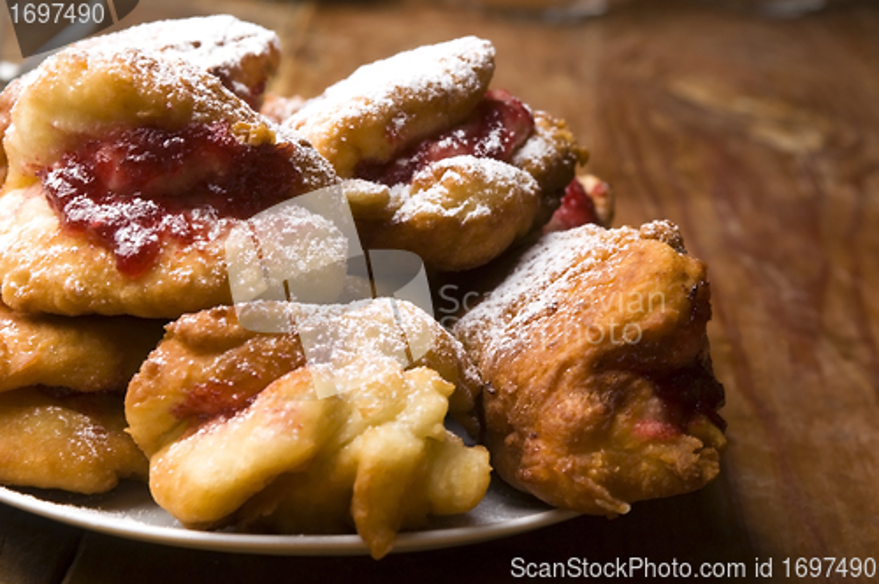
How long is the golden fried pastry at (299,430), measured along its longest visible side in cm? Round it.
About 8cm.
How much distance separates the camera from the golden fried pastry at (299,430) in cm? Round it.
About 29cm.
